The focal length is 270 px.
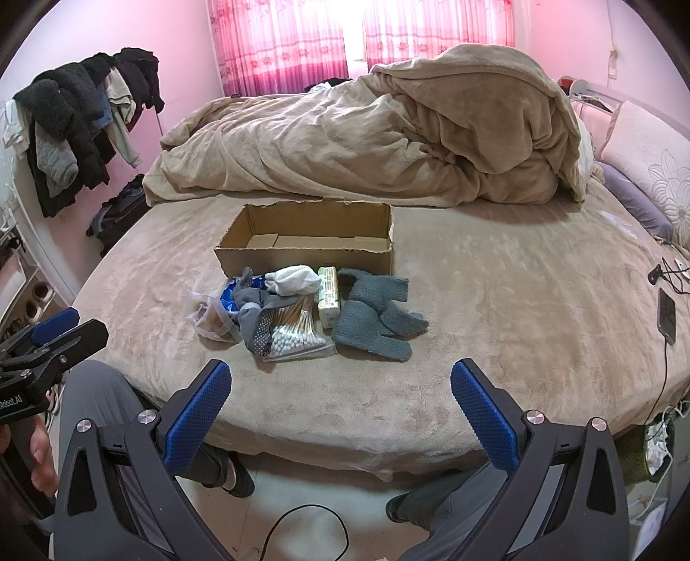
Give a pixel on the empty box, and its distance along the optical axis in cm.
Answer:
(302, 255), 33.8 cm

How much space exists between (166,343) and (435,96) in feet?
2.039

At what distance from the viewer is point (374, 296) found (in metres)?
0.308

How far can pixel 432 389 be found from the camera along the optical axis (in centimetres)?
27.0

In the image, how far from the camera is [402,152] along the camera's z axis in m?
0.476

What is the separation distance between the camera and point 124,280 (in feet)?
1.417

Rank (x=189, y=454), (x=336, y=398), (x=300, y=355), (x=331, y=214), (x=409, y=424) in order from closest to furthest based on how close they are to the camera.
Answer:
1. (x=189, y=454)
2. (x=409, y=424)
3. (x=336, y=398)
4. (x=300, y=355)
5. (x=331, y=214)

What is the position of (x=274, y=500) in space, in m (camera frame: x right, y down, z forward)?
(-0.183, 0.600, 0.532)

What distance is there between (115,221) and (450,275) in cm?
164.6

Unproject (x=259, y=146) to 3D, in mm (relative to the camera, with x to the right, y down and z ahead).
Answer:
(-193, -325, 552)

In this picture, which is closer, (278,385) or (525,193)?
(278,385)

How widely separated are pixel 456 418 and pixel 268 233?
41.6cm

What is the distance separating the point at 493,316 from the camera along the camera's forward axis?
0.319 metres

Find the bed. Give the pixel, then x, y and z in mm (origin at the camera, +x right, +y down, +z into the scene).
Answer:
[516, 302], at (260, 29, 330)

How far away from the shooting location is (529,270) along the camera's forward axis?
37.2 cm

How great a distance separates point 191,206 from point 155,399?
1.747 feet

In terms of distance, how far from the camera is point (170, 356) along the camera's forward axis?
0.317 meters

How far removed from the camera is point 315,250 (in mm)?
330
